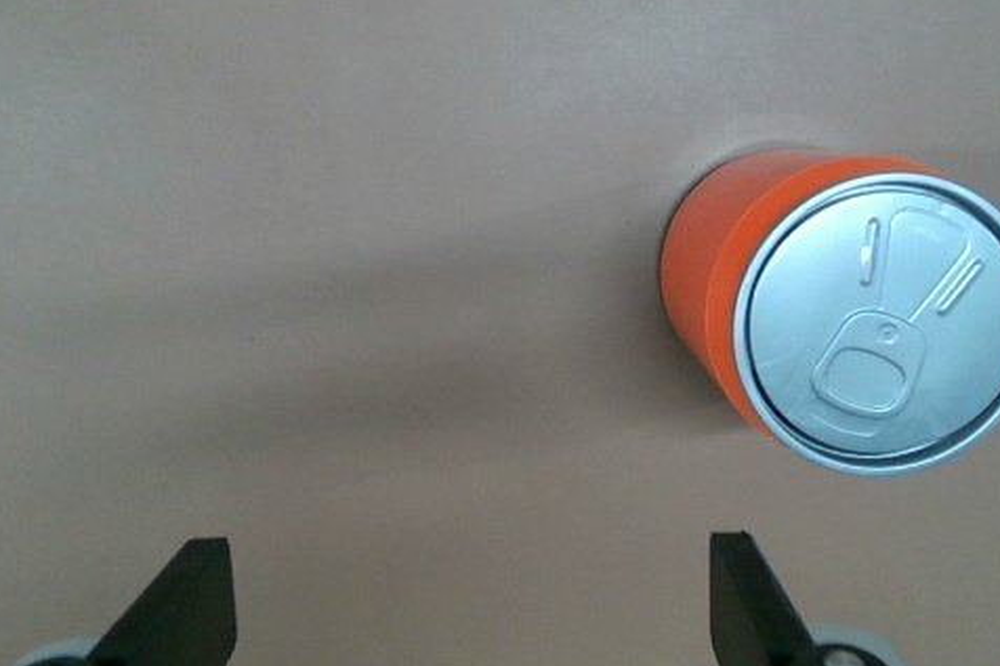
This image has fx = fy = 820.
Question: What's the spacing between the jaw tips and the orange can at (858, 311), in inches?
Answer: 13.0 inches in a straight line.

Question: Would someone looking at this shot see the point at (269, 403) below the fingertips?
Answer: No.

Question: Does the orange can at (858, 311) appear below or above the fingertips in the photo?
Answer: The orange can at (858, 311) appears above the fingertips in the photo.

